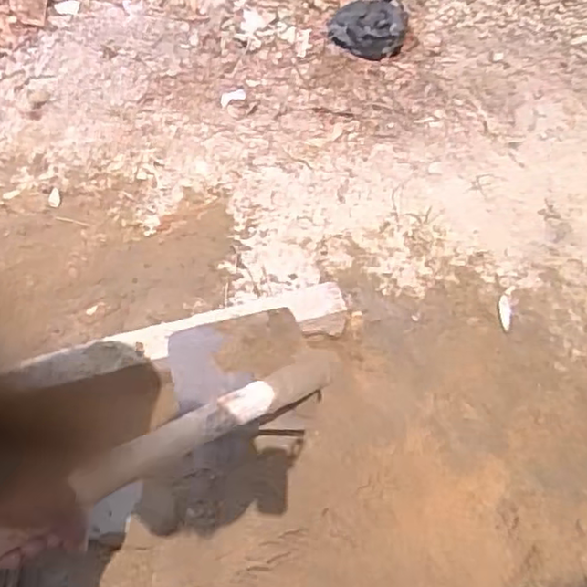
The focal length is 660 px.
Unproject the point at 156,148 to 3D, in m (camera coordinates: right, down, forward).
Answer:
(-0.333, -0.355, 1.555)

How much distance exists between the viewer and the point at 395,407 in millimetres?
1288

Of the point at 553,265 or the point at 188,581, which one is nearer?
the point at 188,581

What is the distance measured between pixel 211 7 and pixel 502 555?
4.954ft

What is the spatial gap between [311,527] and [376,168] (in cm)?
86.8

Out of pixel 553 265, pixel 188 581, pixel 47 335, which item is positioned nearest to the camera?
pixel 188 581

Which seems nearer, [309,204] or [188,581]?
[188,581]

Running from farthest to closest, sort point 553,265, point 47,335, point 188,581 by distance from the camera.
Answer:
point 553,265
point 47,335
point 188,581

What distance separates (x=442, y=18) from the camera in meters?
1.87

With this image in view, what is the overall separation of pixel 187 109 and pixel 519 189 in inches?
32.51

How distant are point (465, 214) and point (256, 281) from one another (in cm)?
50.6

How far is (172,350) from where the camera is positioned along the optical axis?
1.00 m

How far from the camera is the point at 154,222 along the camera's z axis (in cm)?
144.9

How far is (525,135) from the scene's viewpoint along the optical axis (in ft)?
5.48

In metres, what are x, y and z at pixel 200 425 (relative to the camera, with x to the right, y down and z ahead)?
(-0.097, 0.131, 0.683)

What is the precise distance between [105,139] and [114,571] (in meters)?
0.98

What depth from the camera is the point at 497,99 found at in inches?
67.73

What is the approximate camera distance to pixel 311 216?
147.9 centimetres

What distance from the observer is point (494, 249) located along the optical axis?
58.12 inches

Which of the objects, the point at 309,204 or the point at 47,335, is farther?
the point at 309,204

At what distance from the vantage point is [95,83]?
162.5 cm

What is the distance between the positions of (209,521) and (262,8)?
4.580ft

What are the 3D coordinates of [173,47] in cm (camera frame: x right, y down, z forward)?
(-32.3, -66.2, 171.0)
